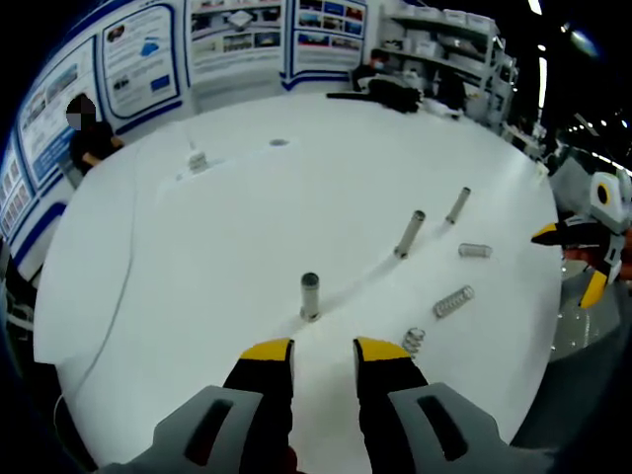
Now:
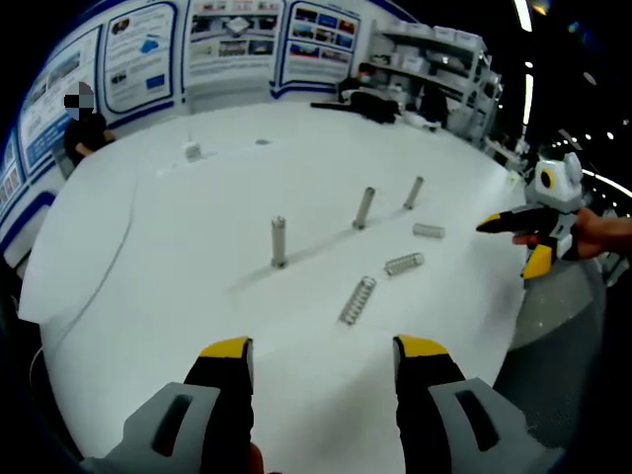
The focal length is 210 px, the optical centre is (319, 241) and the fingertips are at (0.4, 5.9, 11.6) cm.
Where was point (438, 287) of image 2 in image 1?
[487, 324]
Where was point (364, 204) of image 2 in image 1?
[411, 231]
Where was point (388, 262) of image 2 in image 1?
[437, 303]
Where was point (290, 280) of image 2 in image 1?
[326, 334]
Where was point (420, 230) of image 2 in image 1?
[465, 251]
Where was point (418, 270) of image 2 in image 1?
[467, 305]
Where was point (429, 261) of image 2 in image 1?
[477, 291]
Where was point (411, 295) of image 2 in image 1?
[460, 339]
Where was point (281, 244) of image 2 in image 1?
[315, 300]
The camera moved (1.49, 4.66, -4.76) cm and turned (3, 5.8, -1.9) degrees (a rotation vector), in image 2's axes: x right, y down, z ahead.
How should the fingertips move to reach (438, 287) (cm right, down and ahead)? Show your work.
In image 1: (487, 324)
Lens distortion: too large to triangulate
Estimated depth ~ 21.9 cm
Right of the camera ~ 14.3 cm
Down from the camera ~ 5.5 cm
From the fingertips = (right, down, depth) - fingertips = (14.3, 5.5, 21.9) - (0.4, 5.9, 11.6) = (13.9, -0.4, 10.3) cm
Between the fingers? no
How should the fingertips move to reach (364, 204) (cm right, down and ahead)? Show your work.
In image 1: (411, 231)
Lens distortion: small
With the camera's turn undone = (411, 231) rotated by (-3, -5.8, 1.9) degrees = (387, 245)
Shift in y = 245 - 204 = 41 px
Pixels from centre = 245 - 241 = 4 px
Depth = (focal length * move down - pixels from centre * move ahead) / shift = (210 * 4.66 - 4 * (-4.76)) / 41 = (978.6 - (-19.04)) / 41 = 997.64 / 41 = 24.3 cm
Right of the camera ~ 5.4 cm
Down from the camera ~ -4.4 cm
From the fingertips = (right, down, depth) - fingertips = (5.4, -4.4, 24.3) - (0.4, 5.9, 11.6) = (5.0, -10.3, 12.7) cm
Between the fingers? no
